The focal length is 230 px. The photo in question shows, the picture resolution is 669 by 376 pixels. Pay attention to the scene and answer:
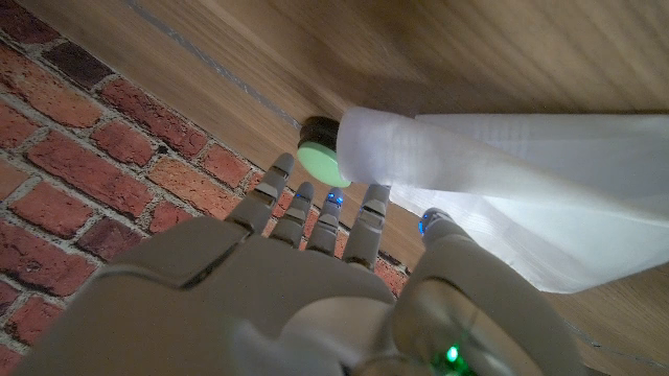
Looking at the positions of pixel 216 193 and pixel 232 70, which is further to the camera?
pixel 216 193

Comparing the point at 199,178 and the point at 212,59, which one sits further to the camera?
the point at 199,178

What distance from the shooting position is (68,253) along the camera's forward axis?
37.9 cm

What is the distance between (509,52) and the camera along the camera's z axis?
11.6cm

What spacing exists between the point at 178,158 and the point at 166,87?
0.127 m

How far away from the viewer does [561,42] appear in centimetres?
10.4

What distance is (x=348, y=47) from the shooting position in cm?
15.8

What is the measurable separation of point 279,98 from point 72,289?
454mm

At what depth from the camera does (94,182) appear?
0.403m

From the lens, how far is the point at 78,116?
1.336 feet

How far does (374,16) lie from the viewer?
13.3 cm

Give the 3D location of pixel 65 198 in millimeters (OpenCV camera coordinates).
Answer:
(-453, 4, 385)

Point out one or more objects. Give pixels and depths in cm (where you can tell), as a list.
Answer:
- handkerchief (502, 198)
- green button (321, 162): 24.7 cm

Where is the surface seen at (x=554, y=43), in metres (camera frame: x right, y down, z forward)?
(0.098, -0.064, 0.105)

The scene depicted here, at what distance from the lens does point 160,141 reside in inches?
17.75

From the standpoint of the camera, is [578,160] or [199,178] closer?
[578,160]

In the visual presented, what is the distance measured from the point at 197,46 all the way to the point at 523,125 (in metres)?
0.302

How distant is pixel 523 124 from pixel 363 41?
0.356 feet
